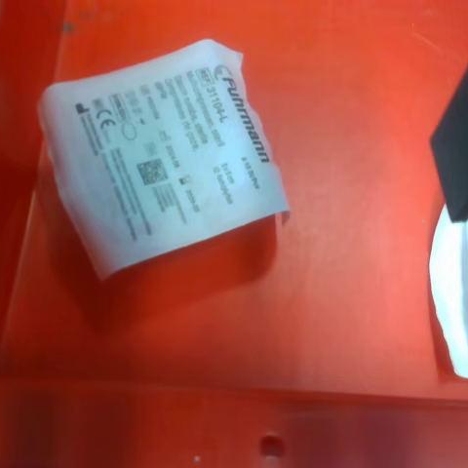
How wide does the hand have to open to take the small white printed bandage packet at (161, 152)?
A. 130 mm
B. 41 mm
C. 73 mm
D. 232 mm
C. 73 mm
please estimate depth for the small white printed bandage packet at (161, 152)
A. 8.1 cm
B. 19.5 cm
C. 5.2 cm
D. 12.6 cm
B. 19.5 cm
